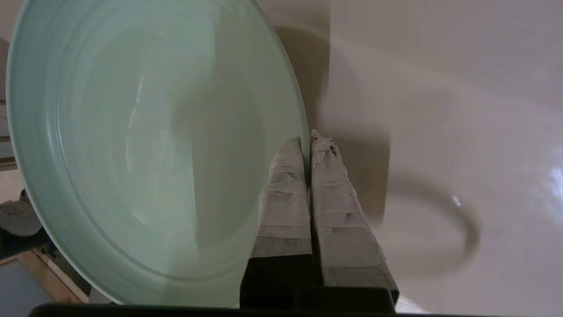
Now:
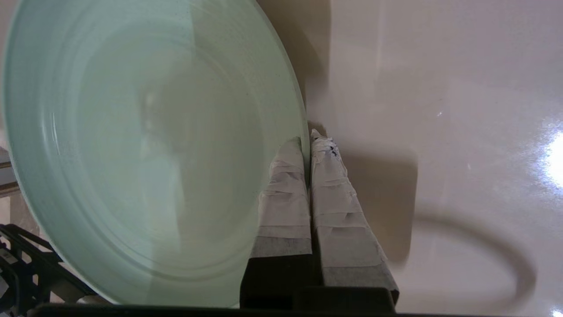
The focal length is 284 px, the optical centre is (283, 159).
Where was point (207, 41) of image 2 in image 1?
out of view
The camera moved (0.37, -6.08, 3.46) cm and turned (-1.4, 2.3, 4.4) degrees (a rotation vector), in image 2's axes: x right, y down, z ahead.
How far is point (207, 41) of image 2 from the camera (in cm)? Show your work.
In image 1: out of view, so can't triangulate
Depth ≈ 16.4 cm
